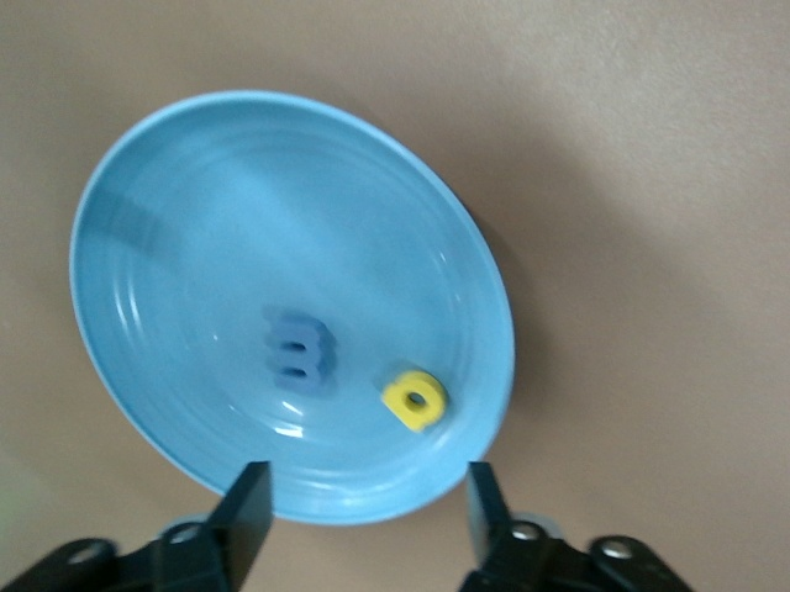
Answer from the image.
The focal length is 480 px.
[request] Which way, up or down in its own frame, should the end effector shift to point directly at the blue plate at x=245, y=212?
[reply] Up
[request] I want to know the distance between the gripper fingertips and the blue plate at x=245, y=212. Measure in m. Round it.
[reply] Roughly 0.12 m
